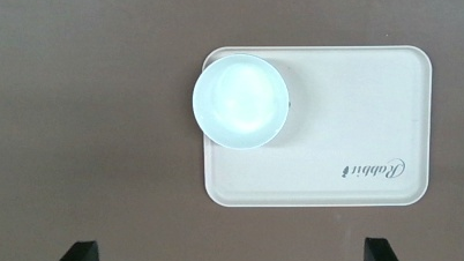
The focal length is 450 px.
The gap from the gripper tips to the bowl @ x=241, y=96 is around 42.6cm.
